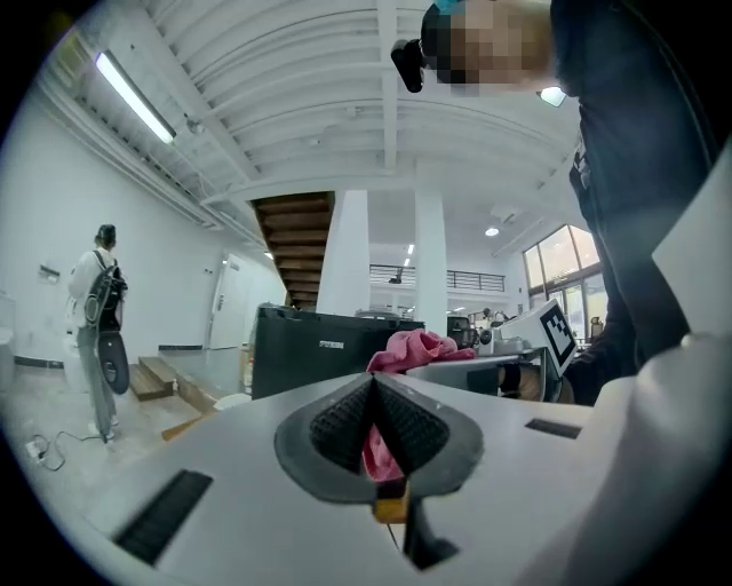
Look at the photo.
<question>Given 660 centimetres, is the point at (222,308) nearer the camera than that? Reply YES or NO.</question>
<answer>YES</answer>
<question>How far does the point at (253,219) lie from the point of view of this shot?</question>
<answer>242 centimetres</answer>
<question>Estimate the camera's range to the point at (294,347).</question>
<answer>37 centimetres</answer>
<question>Camera-to-point at (311,293) range?</question>
<answer>339 centimetres</answer>
<question>The point at (327,255) is how far from the camera?</question>
<answer>168 centimetres</answer>
<question>Need depth of the point at (222,348) from the camera.</question>
<answer>294 centimetres</answer>
